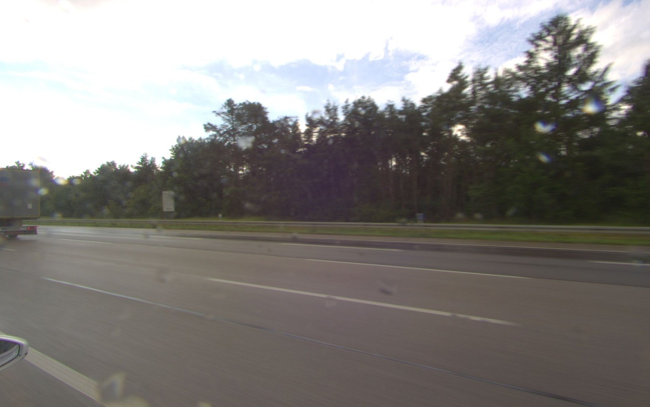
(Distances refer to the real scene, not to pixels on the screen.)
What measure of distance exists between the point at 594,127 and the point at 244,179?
134ft

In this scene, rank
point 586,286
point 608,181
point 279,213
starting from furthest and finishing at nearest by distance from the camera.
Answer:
point 279,213
point 608,181
point 586,286

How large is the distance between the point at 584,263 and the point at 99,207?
74731mm

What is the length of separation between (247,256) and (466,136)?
2369 centimetres

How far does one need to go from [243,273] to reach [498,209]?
97.2 feet

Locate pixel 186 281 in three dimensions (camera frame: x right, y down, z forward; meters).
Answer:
(-3.08, 1.67, 7.48)

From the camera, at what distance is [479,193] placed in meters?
26.6

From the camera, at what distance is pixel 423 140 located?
140 ft

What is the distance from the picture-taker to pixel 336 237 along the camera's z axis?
20.5 metres

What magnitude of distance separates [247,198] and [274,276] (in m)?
37.8

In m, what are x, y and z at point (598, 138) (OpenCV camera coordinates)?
(20.73, -4.71, 25.53)

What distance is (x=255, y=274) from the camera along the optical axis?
8347 millimetres

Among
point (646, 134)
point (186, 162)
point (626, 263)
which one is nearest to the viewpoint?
point (626, 263)

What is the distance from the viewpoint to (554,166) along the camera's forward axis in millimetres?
29295

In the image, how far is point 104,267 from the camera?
31.2 feet

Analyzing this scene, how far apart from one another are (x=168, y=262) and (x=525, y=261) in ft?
36.1

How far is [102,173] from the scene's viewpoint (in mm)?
65522

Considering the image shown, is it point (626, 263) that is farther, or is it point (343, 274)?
point (626, 263)

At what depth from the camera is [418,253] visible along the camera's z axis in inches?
482

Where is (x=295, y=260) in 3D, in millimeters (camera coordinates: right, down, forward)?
(-954, 1747, 10799)

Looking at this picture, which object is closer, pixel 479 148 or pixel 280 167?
pixel 479 148

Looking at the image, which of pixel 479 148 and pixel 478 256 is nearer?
pixel 478 256

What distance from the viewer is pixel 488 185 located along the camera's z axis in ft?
94.7
